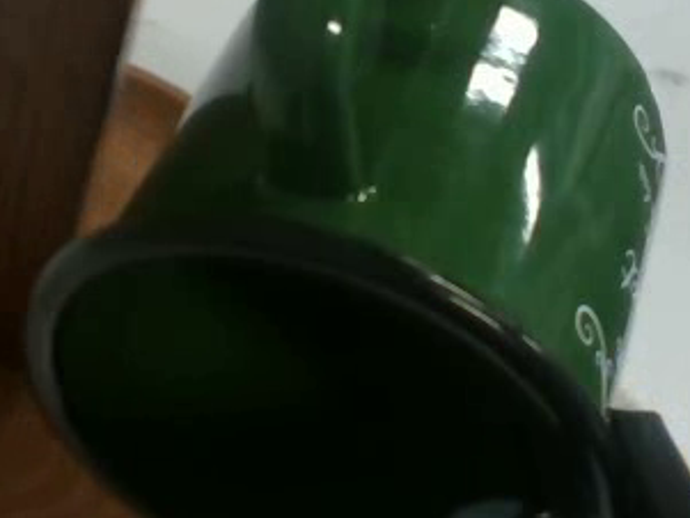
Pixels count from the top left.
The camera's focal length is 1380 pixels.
### In the actual world, the surface at 383,422 is how far from the surface at 310,122? No need to be exact.
approximately 8 cm

### farther from camera: the surface at 679,10 than the surface at 549,248? Reply YES or NO.
YES

### What is the distance between the surface at 65,56 and the surface at 549,248, measured point to point? No need to be exact.
approximately 8 cm

### How far away does the surface at 310,122 sit from the point where this was shot? No need to be exact.
approximately 15 cm

### Can you see whether the surface at 65,56 or the surface at 581,487 is farther from the camera?
the surface at 65,56

### So how far away from us is the surface at 383,422 in this picture? No need to be exact.
approximately 21 cm

### Would the surface at 264,184 be more than 8.1 cm from the camera in this shot? Reply YES or NO.
YES

